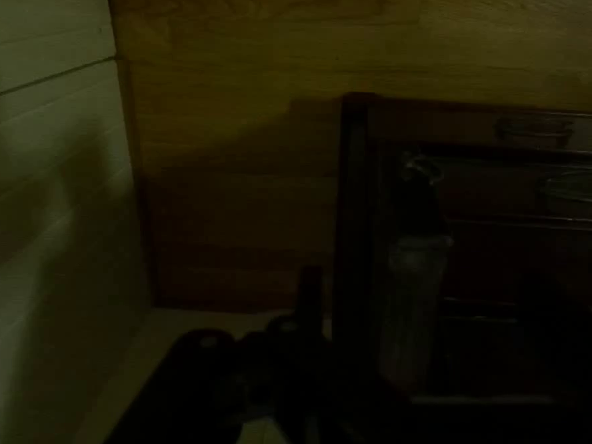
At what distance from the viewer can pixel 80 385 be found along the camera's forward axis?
0.858m

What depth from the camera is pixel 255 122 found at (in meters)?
0.954

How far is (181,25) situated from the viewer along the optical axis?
89.1 cm

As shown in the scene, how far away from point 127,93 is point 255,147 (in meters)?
0.254

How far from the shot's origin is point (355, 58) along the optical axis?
2.879ft

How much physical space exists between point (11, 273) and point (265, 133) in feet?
1.603

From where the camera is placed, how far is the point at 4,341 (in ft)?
2.169

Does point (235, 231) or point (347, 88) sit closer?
point (347, 88)

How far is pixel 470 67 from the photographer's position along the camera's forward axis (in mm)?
858

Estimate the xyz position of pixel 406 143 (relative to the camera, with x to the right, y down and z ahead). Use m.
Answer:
(0.132, -0.094, 0.578)

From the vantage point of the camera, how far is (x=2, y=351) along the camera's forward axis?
65.9cm

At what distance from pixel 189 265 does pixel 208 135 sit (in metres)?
0.315

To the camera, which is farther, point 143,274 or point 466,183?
point 143,274

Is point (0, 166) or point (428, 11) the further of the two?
point (428, 11)

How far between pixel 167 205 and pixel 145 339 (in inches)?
11.42

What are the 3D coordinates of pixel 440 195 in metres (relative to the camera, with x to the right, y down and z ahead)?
(0.140, -0.026, 0.466)

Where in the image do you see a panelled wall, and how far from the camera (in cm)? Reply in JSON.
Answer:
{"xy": [6, 219], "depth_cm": 65.5}

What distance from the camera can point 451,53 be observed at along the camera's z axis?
85.2 cm
